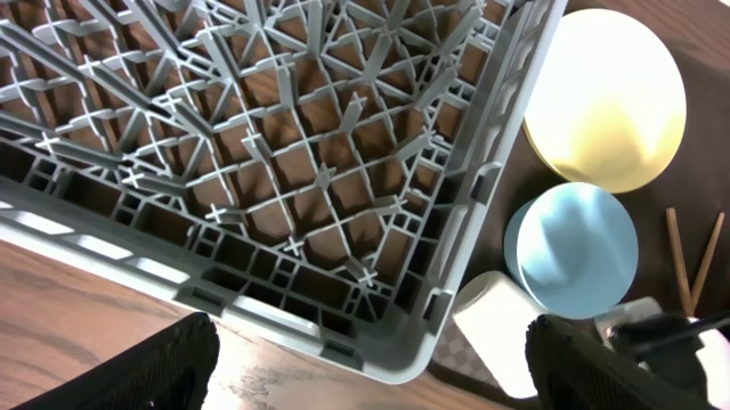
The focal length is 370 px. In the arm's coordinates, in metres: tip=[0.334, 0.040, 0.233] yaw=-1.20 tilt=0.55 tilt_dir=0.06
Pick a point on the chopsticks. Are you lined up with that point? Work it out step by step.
Chopsticks: pixel (679, 256)
Where the gripper would land: (316, 261)
Error right in the image ≈ 0.377 m
Error up in the image ≈ 0.001 m
Image right, in the arm's axes = (cos(yaw), sin(yaw)) = (cos(-1.20), sin(-1.20)) = (0.362, -0.932)
Image up, in the arm's axes = (-sin(yaw), cos(yaw)) = (0.932, 0.362)
Move = error right × image right + error up × image up = 0.377 × (0.362, -0.932) + 0.001 × (0.932, 0.362) = (0.137, -0.351) m
New position = tip + move = (0.334, 0.040) + (0.137, -0.351) = (0.471, -0.311) m
Length of the move = √(0.137² + (-0.351)²) = 0.377 m
Lined up (within 0.02 m)? 0.377 ≥ 0.02, so no
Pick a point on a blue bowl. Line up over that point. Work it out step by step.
Blue bowl: pixel (576, 246)
Where the gripper would land: (316, 261)
Error right in the image ≈ 0.257 m
Error up in the image ≈ 0.013 m
Image right, in the arm's axes = (cos(yaw), sin(yaw)) = (cos(-1.20), sin(-1.20)) = (0.362, -0.932)
Image up, in the arm's axes = (-sin(yaw), cos(yaw)) = (0.932, 0.362)
Move = error right × image right + error up × image up = 0.257 × (0.362, -0.932) + 0.013 × (0.932, 0.362) = (0.105, -0.235) m
New position = tip + move = (0.334, 0.040) + (0.105, -0.235) = (0.439, -0.195) m
Length of the move = √(0.105² + (-0.235)²) = 0.257 m
Lined up already (within 0.02 m)? 0.257 ≥ 0.02, so no
